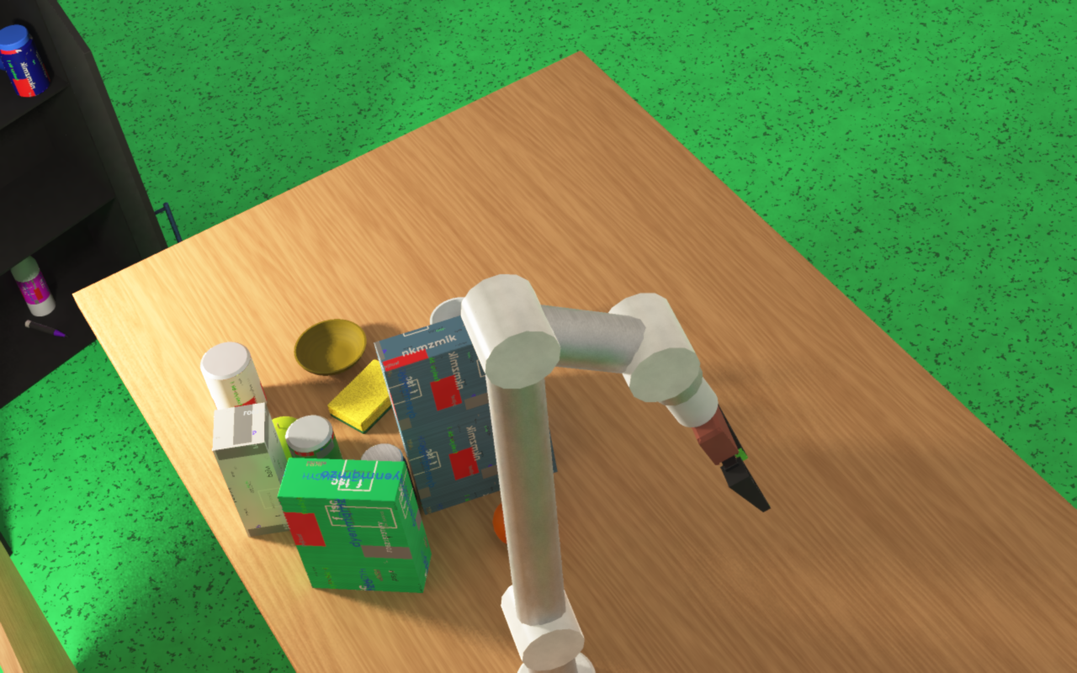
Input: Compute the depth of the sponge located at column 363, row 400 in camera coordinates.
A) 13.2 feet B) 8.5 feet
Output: B)
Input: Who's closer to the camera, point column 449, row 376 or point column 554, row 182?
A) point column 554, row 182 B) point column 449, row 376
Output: B)
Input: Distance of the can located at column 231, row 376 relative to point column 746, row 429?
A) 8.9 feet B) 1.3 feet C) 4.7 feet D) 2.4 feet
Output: D)
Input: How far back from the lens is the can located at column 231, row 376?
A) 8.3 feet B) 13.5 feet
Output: A)
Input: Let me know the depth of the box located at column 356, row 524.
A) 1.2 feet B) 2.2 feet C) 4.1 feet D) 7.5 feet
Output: D)
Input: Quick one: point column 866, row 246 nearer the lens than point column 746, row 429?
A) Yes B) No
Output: B)
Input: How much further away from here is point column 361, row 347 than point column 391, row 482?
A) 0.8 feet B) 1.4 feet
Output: B)
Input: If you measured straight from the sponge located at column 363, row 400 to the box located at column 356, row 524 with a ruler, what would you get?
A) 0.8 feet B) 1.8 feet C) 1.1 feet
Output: C)
